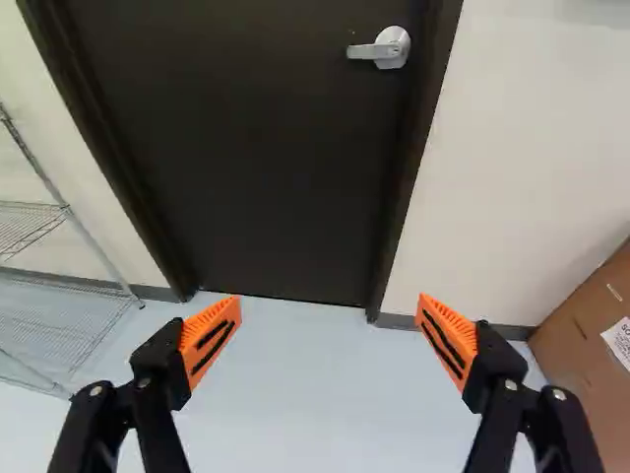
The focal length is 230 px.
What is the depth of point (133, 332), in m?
1.021
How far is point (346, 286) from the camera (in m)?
1.052
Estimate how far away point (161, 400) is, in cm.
9.7
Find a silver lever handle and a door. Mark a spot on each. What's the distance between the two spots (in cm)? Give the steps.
Silver lever handle: at (383, 48), depth ≈ 51.2 cm
Door: at (246, 157), depth ≈ 75.0 cm
Difference in the image plane ≈ 40.8 cm
Depth difference = 75.0 - 51.2 = 23.8 cm
Distance = sqrt(difference in the image plane^2 + depth difference^2) = sqrt(40.8^2 + 23.8^2) = 47.2 cm
